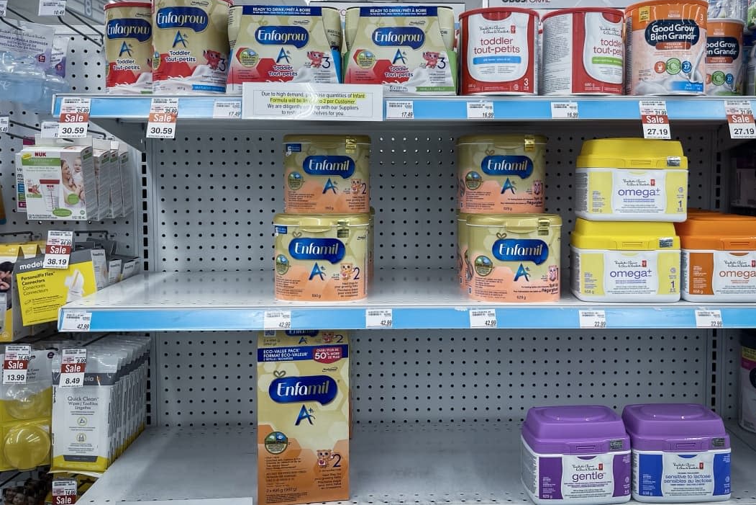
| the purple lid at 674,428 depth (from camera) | 1.08m. |
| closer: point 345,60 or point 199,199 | Point 345,60. |
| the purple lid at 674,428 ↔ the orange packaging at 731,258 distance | 0.28m. |
